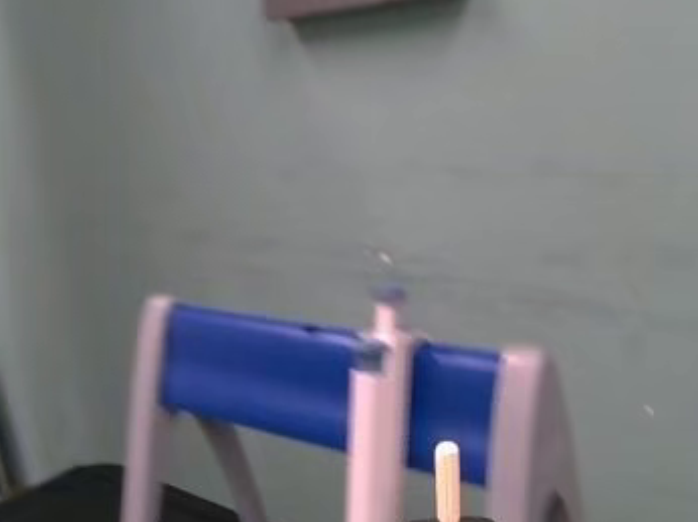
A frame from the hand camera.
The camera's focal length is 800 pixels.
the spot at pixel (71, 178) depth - 136 centimetres
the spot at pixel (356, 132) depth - 94 centimetres
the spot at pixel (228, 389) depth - 52 centimetres
